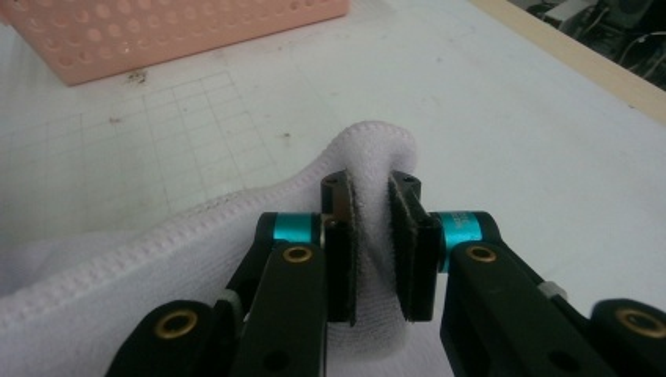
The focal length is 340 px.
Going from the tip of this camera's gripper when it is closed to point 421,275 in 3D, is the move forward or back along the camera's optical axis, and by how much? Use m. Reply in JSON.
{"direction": "back", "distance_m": 0.032}

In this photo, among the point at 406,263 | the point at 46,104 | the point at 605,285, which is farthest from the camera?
the point at 46,104

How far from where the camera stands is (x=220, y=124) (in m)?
0.26

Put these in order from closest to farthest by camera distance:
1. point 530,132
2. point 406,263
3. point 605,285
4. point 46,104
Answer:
point 406,263 < point 605,285 < point 530,132 < point 46,104

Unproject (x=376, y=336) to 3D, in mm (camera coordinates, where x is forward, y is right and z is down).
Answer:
(107, 14, 46)

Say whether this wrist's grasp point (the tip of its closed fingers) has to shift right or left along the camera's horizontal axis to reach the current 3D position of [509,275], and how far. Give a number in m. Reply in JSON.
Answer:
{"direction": "right", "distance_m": 0.025}

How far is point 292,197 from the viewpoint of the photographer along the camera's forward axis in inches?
4.27

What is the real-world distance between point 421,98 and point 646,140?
15.4 centimetres

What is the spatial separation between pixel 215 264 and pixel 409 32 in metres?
0.31

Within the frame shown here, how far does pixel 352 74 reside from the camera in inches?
11.41

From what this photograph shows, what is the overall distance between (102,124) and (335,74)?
0.19m

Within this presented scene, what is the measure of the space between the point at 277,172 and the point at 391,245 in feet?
0.47

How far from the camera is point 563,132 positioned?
0.787 feet

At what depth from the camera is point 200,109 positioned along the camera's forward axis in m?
0.27

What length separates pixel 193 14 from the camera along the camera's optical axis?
0.28 metres

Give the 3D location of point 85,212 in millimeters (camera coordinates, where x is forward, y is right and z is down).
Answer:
(213, -155, 15)

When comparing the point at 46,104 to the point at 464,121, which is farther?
the point at 46,104

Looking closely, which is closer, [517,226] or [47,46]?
[517,226]

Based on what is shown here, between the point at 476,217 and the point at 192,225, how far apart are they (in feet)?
0.26

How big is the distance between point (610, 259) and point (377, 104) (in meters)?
0.17

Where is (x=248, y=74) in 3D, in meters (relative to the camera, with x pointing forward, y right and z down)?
(0.294, -0.072, -0.099)

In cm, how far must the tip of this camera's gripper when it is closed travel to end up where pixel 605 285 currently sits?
15.1

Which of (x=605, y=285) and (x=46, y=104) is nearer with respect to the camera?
(x=605, y=285)

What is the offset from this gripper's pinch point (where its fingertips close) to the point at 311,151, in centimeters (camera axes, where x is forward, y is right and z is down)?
(12.5, -2.3, -3.4)

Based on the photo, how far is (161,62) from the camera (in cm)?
30.6

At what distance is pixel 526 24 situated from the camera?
340mm

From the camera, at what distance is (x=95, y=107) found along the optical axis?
275mm
